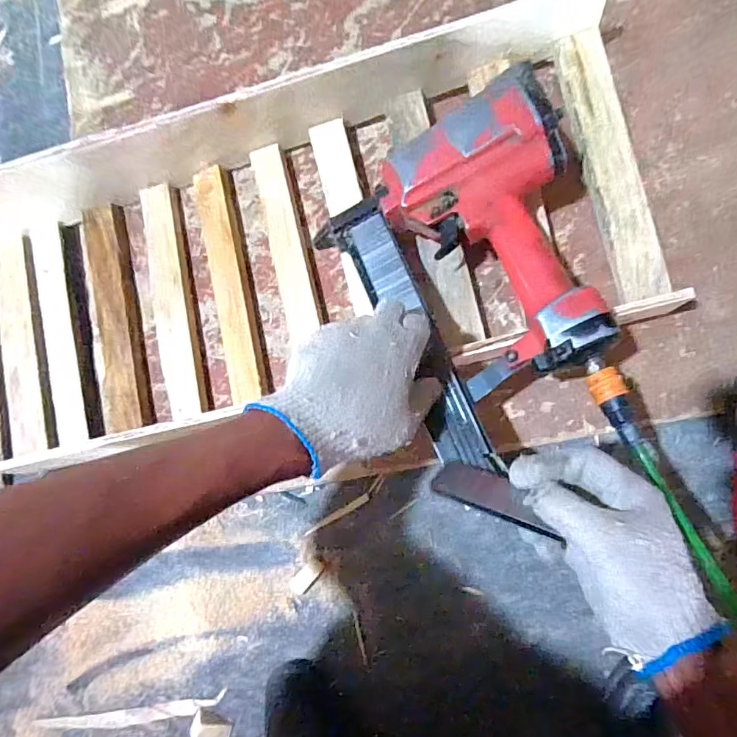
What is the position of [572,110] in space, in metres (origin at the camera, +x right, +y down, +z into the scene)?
(0.205, -0.253, 0.476)

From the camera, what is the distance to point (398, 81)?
1.663 ft

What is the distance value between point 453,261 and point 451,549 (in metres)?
0.295

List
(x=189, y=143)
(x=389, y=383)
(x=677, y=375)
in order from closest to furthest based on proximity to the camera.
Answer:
(x=389, y=383)
(x=677, y=375)
(x=189, y=143)

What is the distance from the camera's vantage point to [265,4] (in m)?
0.619

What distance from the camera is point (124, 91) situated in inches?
25.44

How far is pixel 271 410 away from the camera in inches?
11.95

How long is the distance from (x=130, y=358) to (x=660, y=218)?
583 mm

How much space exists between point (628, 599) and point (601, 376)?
16.1 cm

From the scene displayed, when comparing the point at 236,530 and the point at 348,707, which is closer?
the point at 348,707

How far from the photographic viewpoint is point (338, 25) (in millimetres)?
589

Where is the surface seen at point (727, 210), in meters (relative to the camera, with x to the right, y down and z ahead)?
(0.355, -0.154, 0.445)

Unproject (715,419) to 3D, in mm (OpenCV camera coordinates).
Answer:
(327, 49, 407)

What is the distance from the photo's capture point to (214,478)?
10.12 inches

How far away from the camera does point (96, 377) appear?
0.582 meters

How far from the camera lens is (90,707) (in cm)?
52.2

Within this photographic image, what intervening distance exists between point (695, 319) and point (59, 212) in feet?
2.302

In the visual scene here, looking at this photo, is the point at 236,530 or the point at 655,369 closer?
the point at 655,369

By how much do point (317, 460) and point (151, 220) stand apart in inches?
16.22

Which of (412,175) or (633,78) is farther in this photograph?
(633,78)

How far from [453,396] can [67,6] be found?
72.2cm

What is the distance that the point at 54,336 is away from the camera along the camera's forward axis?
58.6 centimetres

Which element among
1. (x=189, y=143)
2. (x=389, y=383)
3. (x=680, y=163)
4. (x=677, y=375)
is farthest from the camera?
(x=189, y=143)
